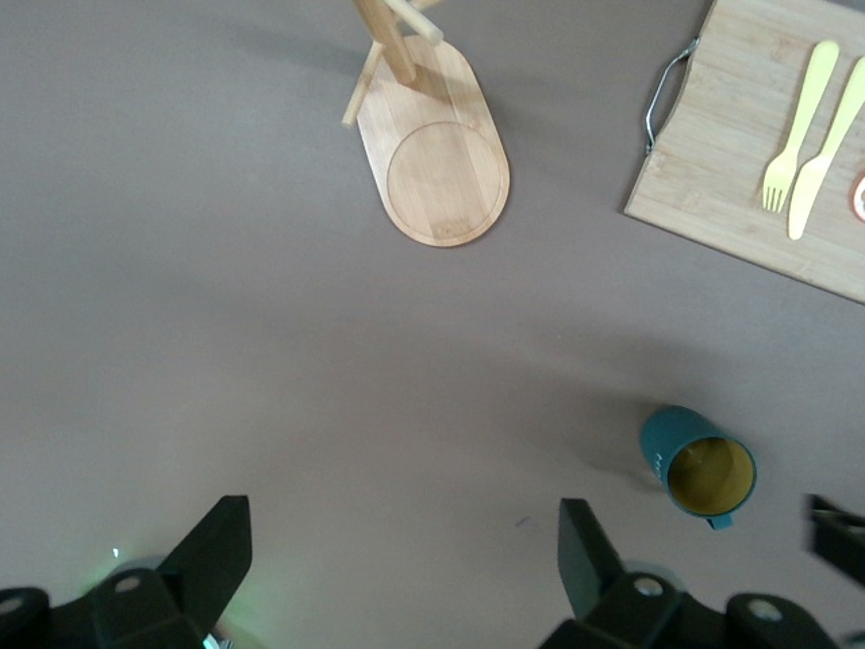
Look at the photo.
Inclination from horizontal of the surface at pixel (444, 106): 1°
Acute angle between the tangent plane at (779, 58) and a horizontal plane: 0°
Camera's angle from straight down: 10°
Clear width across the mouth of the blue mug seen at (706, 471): 7.6cm
